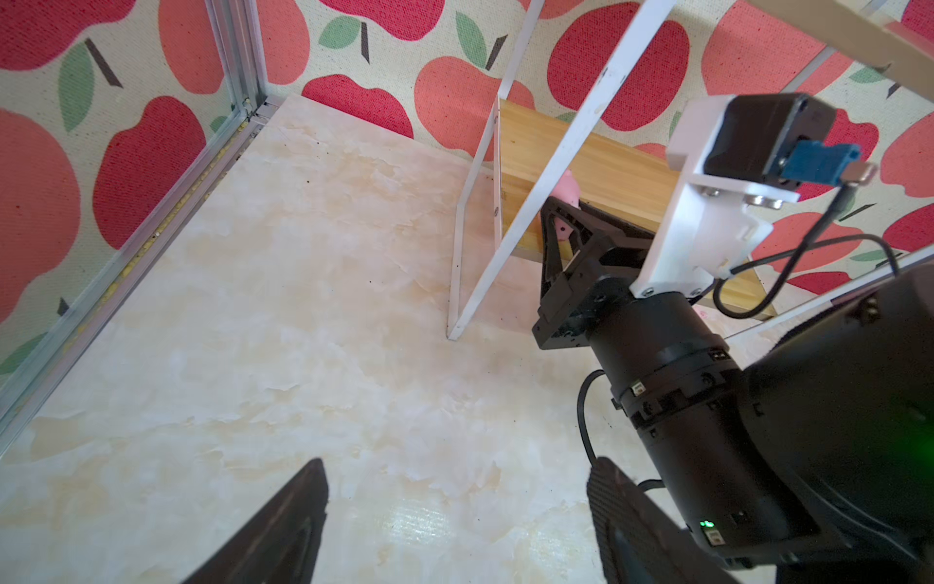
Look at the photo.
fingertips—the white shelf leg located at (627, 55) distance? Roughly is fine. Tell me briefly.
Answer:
I estimate 0.17m.
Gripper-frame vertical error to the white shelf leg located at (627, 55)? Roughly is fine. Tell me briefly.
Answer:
The gripper should go 0.11m up.
